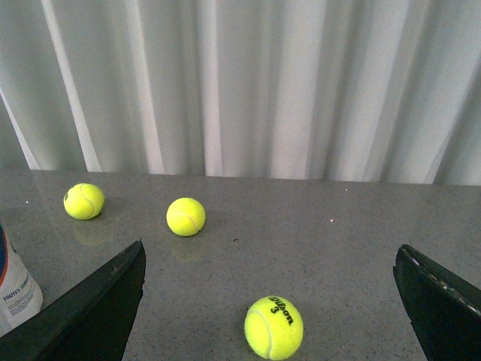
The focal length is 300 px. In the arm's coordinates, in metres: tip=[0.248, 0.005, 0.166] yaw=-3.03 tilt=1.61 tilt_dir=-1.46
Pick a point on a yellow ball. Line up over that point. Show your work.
Yellow ball: pixel (273, 325)
Going straight down, the gripper lands: below the picture
Offset right in the picture ≈ 0.022 m
Offset up in the picture ≈ 0.135 m
Picture right, in the arm's axes = (cos(yaw), sin(yaw)) = (cos(-3.03), sin(-3.03)) = (-0.994, -0.111)
Picture up, in the arm's axes = (-sin(yaw), cos(yaw)) = (0.111, -0.994)
Move = offset right × picture right + offset up × picture up = 0.022 × (-0.994, -0.111) + 0.135 × (0.111, -0.994) = (-0.007, -0.137) m
Target = tip + move = (0.248, 0.005) + (-0.007, -0.137) = (0.241, -0.132) m
Length of the move = √((-0.007)² + (-0.137)²) = 0.137 m
Already lined up (within 0.02 m)? 0.137 ≥ 0.02, so no
